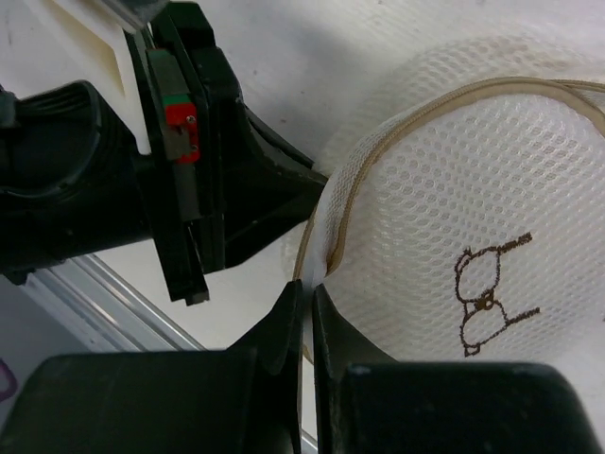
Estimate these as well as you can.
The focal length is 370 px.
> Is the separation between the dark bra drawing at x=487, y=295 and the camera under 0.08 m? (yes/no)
No
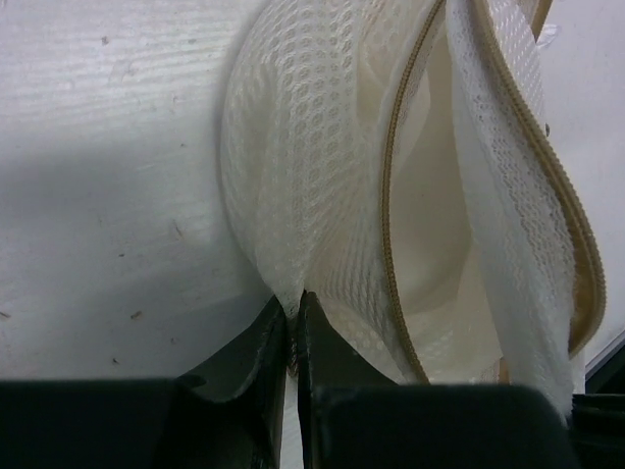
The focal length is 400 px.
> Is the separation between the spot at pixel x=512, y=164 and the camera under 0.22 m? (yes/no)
Yes
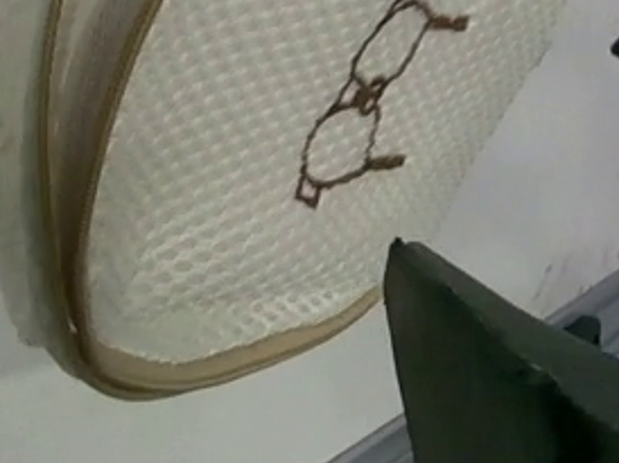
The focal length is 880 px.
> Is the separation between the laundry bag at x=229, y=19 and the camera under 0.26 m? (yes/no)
Yes
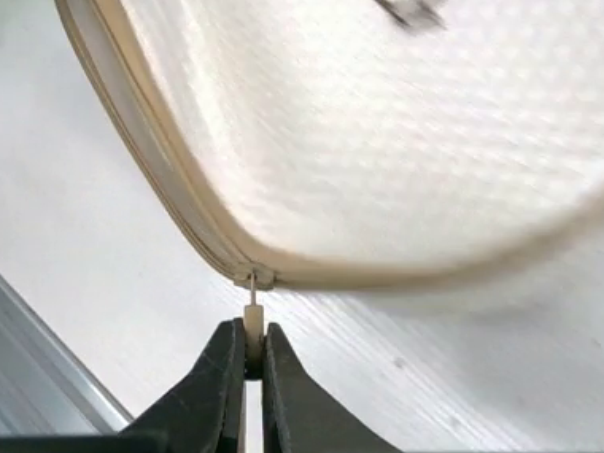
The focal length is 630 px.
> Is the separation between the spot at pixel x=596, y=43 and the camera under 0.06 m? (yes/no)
No
